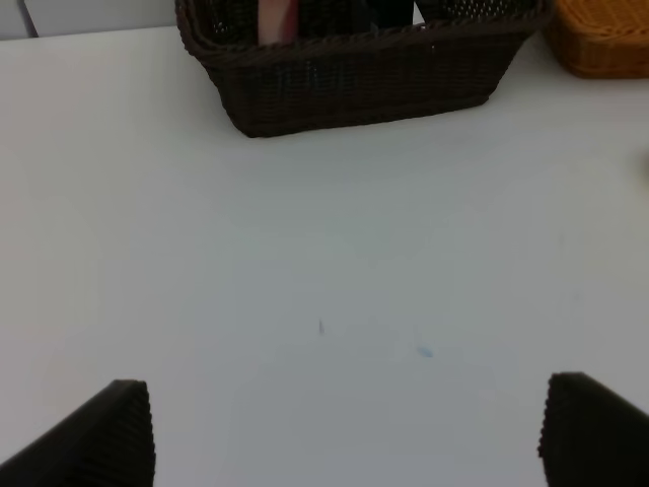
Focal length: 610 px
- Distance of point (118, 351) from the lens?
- Roughly 15.7 inches.
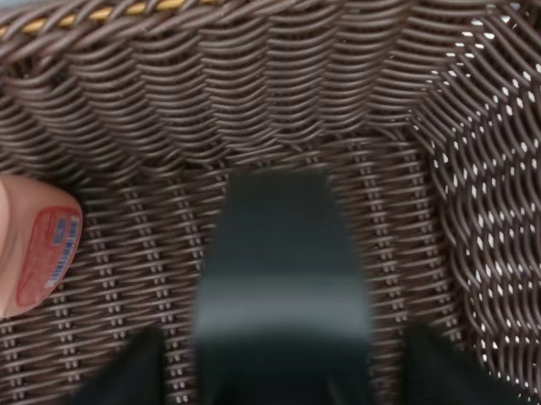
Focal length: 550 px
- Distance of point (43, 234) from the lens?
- Roughly 8.8 inches.
